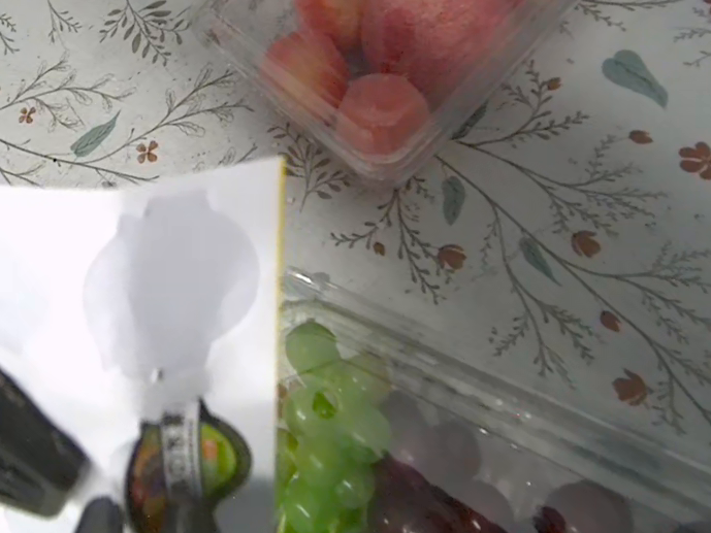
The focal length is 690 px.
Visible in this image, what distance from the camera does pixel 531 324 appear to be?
0.329m

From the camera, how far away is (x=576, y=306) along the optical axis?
1.083 ft

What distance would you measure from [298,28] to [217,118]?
72mm

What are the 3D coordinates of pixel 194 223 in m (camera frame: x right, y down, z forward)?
(-0.018, -0.004, 0.077)

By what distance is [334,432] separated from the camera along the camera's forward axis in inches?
10.58

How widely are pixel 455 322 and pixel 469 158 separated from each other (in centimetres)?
7.6

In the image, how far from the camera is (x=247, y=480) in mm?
94

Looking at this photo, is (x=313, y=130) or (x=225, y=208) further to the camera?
(x=313, y=130)

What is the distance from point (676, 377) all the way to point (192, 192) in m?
0.282

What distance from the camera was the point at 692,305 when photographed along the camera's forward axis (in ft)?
1.079

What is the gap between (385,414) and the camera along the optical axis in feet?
0.901

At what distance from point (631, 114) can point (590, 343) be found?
0.340 ft

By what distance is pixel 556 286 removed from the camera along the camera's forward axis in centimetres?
33.4

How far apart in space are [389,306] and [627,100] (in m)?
0.143

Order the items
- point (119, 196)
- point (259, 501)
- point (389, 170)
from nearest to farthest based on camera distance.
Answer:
point (119, 196) → point (259, 501) → point (389, 170)

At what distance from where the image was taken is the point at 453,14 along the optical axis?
0.297m

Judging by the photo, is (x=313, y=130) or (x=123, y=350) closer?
(x=123, y=350)

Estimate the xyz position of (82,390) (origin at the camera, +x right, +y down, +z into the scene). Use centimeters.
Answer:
(-3.4, 1.5, 8.5)

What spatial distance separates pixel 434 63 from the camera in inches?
11.67

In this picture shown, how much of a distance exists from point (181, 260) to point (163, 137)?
31.0 centimetres

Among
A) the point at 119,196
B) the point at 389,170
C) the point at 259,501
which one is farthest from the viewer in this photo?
the point at 389,170

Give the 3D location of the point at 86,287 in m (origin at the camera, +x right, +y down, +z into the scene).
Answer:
(-0.031, 0.003, 0.077)
